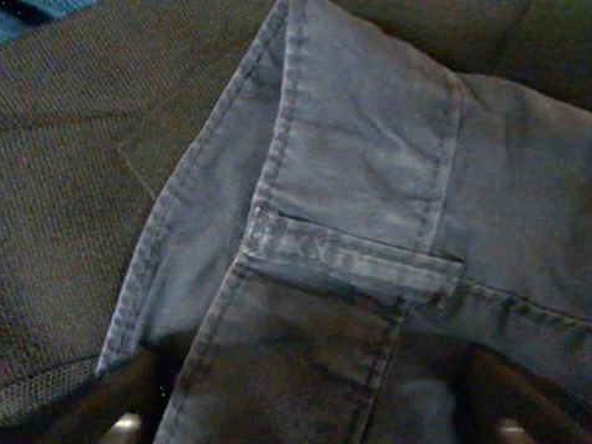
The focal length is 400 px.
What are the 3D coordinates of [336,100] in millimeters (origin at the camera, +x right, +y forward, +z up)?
(10, 93, 28)

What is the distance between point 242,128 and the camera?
9.7 cm

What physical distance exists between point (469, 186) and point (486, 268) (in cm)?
2.0

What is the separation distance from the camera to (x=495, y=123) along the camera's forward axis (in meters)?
0.095

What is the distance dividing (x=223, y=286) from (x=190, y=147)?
35 millimetres

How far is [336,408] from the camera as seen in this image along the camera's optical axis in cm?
8.7

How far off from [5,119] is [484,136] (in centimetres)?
11.7

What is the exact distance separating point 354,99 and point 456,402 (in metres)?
0.075

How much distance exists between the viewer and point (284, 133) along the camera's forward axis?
9.2cm

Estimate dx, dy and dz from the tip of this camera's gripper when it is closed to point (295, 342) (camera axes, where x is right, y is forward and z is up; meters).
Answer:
(-0.007, -0.005, 0.008)

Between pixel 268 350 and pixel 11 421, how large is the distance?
2.36 inches

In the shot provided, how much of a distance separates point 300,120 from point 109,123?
49mm

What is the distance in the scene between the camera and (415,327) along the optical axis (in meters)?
0.091

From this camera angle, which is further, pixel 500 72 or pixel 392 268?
pixel 500 72

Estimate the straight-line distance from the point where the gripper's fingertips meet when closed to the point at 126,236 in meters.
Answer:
0.057

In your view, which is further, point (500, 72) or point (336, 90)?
point (500, 72)

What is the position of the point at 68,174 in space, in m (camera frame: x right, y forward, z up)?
(-0.055, 0.100, 0.012)

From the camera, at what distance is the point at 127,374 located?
0.267ft

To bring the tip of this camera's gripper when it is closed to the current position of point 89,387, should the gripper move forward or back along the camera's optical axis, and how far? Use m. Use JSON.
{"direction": "back", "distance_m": 0.021}

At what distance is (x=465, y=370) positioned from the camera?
0.301 feet

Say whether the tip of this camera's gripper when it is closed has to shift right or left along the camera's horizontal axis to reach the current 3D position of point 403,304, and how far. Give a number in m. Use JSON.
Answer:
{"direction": "right", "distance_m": 0.018}

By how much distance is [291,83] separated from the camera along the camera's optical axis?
9.2 cm

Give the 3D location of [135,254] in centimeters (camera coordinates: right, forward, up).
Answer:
(-3.8, 9.7, -0.8)

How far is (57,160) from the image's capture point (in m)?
0.101
